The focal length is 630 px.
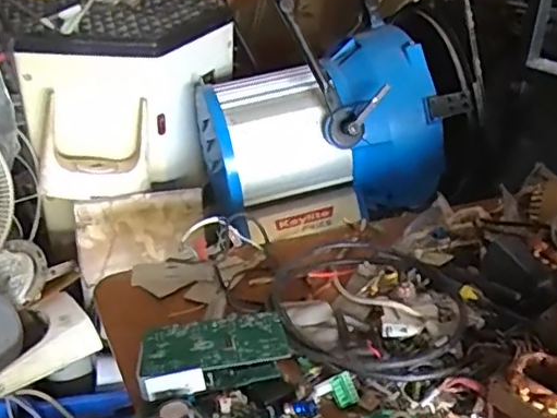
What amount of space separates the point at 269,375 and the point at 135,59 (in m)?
0.754

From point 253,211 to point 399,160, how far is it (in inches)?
11.65

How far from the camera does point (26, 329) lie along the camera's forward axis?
117.6 centimetres

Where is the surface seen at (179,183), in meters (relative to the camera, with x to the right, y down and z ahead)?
(-0.215, -0.054, 1.355)

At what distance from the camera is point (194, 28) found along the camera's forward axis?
123.6 centimetres

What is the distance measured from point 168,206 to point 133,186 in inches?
3.80

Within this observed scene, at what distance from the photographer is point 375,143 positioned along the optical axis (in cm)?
116.9

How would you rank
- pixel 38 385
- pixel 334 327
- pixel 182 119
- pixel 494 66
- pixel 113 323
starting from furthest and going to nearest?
1. pixel 494 66
2. pixel 182 119
3. pixel 38 385
4. pixel 113 323
5. pixel 334 327

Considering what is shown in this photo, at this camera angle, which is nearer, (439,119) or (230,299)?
(230,299)

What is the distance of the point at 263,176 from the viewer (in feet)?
3.943

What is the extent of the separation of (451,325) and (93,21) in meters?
0.878

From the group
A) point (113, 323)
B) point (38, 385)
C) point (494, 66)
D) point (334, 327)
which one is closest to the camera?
point (334, 327)

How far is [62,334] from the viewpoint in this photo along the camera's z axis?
110.5 cm

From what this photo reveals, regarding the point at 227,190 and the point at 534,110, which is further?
the point at 534,110

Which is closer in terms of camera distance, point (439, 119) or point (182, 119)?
point (439, 119)

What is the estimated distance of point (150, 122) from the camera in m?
1.222

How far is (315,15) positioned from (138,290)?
2.097 metres

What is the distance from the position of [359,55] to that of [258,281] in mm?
564

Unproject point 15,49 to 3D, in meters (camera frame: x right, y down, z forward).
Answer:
(-0.501, -0.304, 1.191)

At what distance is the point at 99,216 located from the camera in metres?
1.192

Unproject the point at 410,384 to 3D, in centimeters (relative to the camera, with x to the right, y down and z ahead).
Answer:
(13.7, 18.2, 65.5)

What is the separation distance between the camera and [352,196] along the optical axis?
1.230 m

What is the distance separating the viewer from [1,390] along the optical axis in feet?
3.487
